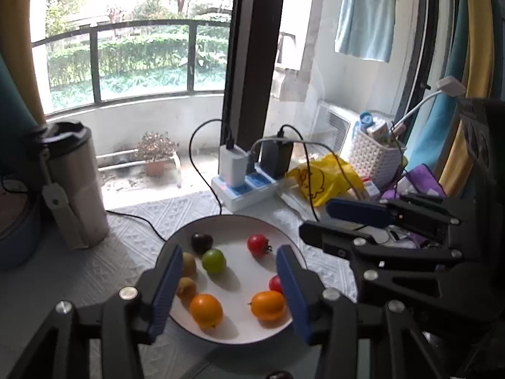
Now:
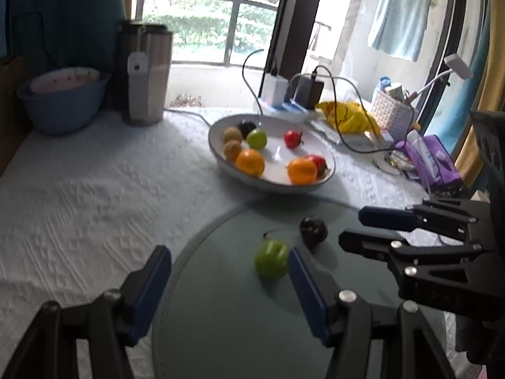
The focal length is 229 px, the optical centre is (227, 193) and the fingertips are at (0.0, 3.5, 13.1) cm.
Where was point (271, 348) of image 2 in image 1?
out of view
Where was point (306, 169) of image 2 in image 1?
[272, 307]
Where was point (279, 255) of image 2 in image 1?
out of view
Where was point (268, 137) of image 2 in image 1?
[228, 248]
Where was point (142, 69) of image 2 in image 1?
[62, 202]
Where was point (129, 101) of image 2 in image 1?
[61, 234]
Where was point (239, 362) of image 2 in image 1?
out of view
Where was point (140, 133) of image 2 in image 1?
[86, 262]
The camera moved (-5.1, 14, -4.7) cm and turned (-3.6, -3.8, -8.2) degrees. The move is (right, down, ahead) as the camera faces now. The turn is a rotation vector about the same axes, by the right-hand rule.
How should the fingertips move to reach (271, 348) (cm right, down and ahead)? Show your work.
Same point in image 1: out of view, so can't triangulate
Estimated depth ≈ 13.7 cm
Right of the camera ≈ 3.2 cm
Down from the camera ≈ 11.4 cm
Offset = (right, down, depth) − fingertips = (3.2, 11.4, 13.7) − (0.0, 3.5, 13.1) = (3.2, 7.9, 0.6) cm
Would closing now pinch that exact spot? no
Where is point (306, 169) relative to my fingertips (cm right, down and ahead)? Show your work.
Same point in image 1: (272, 307)
Lens distortion: too large to triangulate
Estimated depth ≈ 26.2 cm
Right of the camera ≈ 9.5 cm
Down from the camera ≈ -2.8 cm
Offset = (right, down, depth) − fingertips = (9.5, -2.8, 26.2) − (0.0, 3.5, 13.1) = (9.5, -6.3, 13.1) cm
Would closing now pinch that exact spot? no
